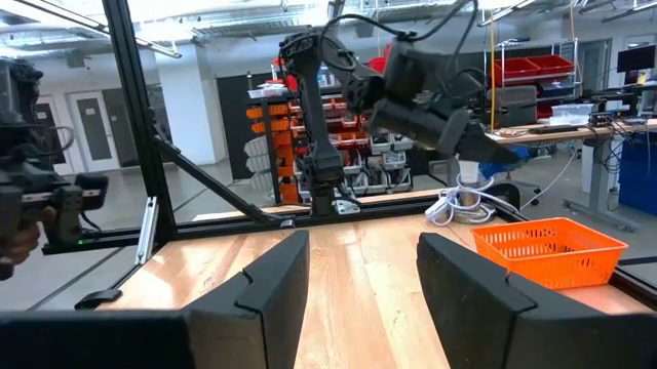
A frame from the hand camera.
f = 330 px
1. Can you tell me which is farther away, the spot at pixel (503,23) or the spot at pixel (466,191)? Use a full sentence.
For the spot at pixel (503,23) versus the spot at pixel (466,191), the deeper object is the spot at pixel (503,23).
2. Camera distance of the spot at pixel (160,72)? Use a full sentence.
The camera sees the spot at pixel (160,72) at a depth of 5.05 meters.
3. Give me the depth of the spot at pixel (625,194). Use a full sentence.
The depth of the spot at pixel (625,194) is 2.78 meters.
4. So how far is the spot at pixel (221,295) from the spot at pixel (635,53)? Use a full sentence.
The spot at pixel (221,295) and the spot at pixel (635,53) sit about 5.39 meters from each other.
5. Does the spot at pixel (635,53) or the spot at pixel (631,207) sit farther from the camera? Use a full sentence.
Between the spot at pixel (635,53) and the spot at pixel (631,207), the object deeper in the scene is the spot at pixel (635,53).
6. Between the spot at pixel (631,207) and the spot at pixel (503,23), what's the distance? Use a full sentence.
The vector from the spot at pixel (631,207) to the spot at pixel (503,23) has a length of 3.39 meters.
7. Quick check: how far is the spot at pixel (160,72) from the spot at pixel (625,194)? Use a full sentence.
As the crow flies, the spot at pixel (160,72) to the spot at pixel (625,194) is 5.91 meters.
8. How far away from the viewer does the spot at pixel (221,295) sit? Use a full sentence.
The photo places the spot at pixel (221,295) at a depth of 0.06 meters.
